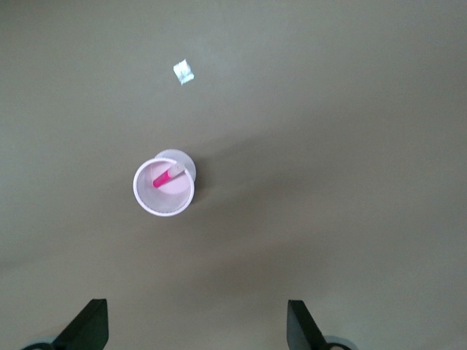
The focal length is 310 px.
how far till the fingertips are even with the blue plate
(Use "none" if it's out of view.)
none
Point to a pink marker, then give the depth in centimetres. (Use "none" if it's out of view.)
(168, 177), 51.5 centimetres
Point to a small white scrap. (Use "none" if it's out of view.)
(184, 72)
